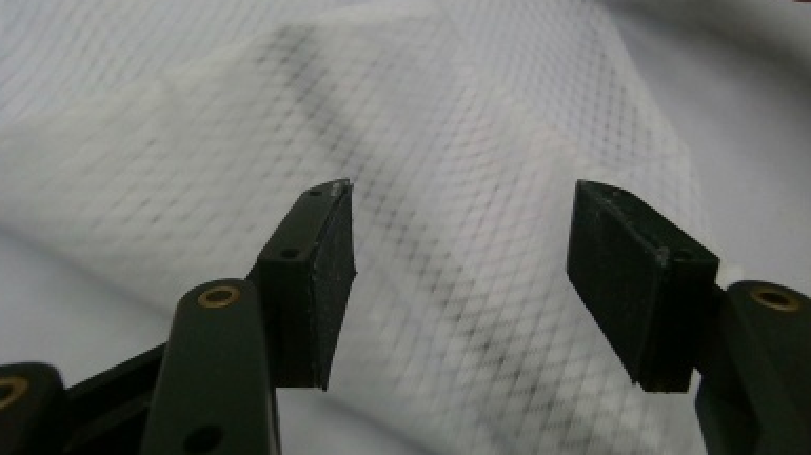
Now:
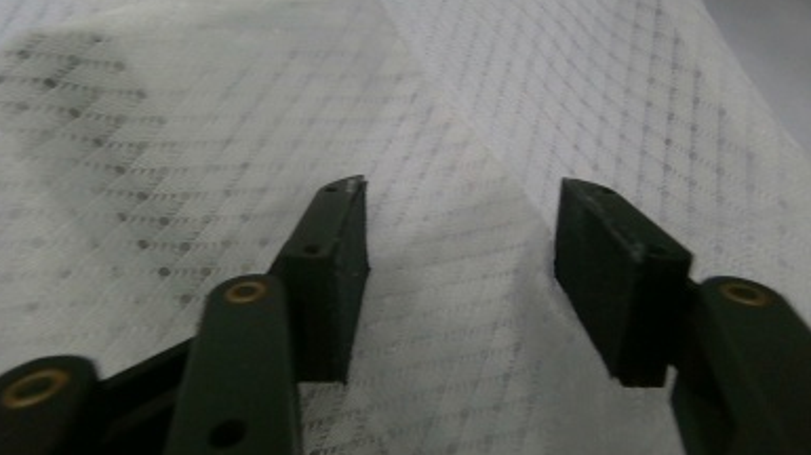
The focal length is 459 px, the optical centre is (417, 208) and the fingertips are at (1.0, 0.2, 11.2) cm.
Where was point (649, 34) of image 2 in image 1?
[598, 68]
